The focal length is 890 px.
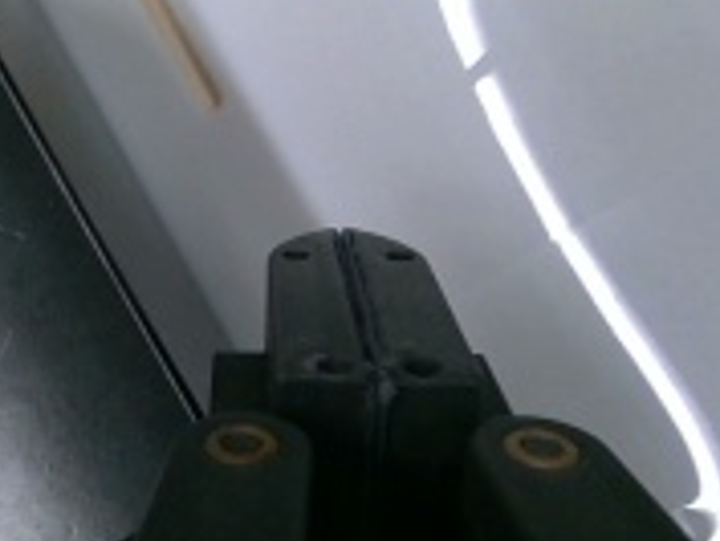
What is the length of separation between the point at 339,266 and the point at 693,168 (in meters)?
0.085

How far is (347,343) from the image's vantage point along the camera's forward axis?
0.083 meters

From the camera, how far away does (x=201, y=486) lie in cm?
6.6

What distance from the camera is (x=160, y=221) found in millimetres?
151

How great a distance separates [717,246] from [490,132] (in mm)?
43

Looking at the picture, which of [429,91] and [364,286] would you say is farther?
[429,91]

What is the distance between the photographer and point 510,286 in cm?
15.5

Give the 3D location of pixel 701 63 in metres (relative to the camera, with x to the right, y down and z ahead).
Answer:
(0.058, -0.036, 0.158)

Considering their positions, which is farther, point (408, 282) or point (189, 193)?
point (189, 193)

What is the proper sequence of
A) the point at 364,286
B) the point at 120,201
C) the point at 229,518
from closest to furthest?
the point at 229,518 → the point at 364,286 → the point at 120,201

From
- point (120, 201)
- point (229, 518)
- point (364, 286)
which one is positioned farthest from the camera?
point (120, 201)

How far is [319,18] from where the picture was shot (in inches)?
6.05

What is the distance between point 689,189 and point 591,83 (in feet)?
0.080

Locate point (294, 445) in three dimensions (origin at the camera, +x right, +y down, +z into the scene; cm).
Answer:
(-0.5, 1.4, 7.2)

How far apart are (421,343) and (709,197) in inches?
3.66

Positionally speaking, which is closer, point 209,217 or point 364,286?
point 364,286

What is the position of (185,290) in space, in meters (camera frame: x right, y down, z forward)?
(-0.030, 0.003, 0.150)

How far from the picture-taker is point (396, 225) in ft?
0.506

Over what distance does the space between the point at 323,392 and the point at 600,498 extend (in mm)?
23

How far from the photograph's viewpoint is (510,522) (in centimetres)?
6.5

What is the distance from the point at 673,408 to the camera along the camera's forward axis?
0.157 metres

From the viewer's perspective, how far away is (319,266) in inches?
3.84
